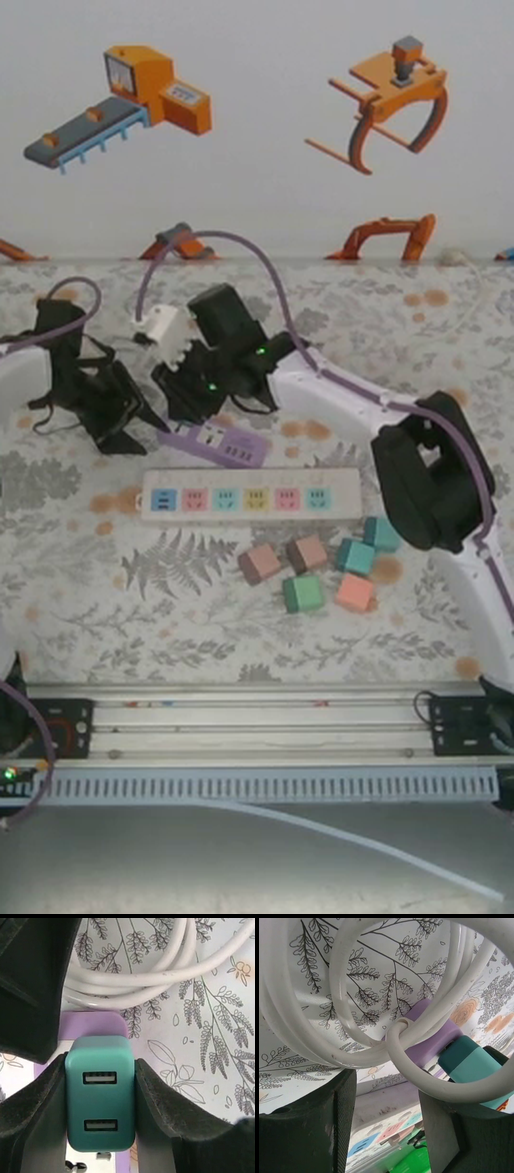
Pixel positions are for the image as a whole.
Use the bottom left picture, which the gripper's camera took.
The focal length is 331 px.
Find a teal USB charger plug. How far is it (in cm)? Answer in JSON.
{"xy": [100, 1103], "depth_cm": 11.4}
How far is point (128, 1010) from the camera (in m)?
0.197
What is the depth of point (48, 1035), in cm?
15.2
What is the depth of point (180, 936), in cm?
17.8
